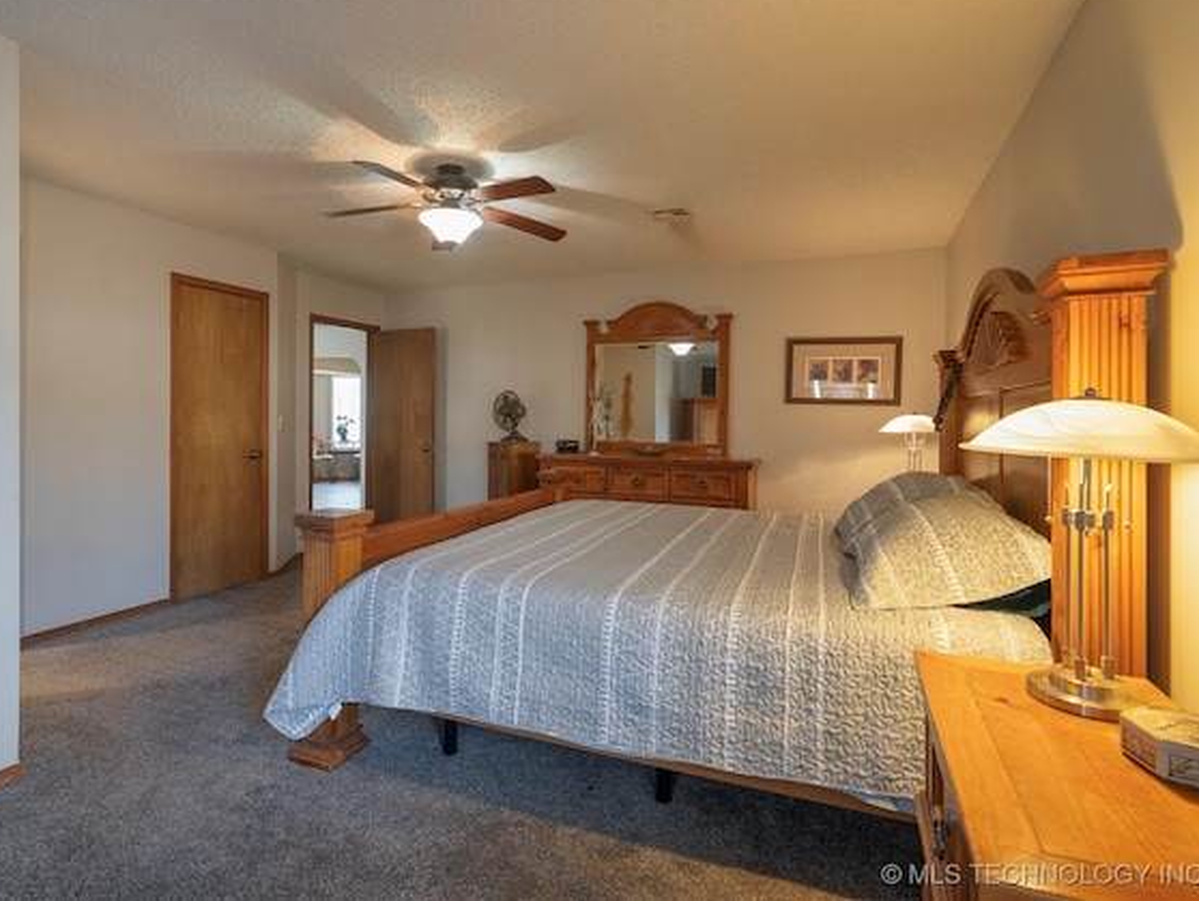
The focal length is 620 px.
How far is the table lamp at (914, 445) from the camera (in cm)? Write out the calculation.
Edges: (910, 413), (910, 471)
True span: about 30.0 cm
Apparent span = 471 - 413 = 58 px
Depth = focal length * true span / apparent span = 620 * 30.0 / 58 = 320.7 cm
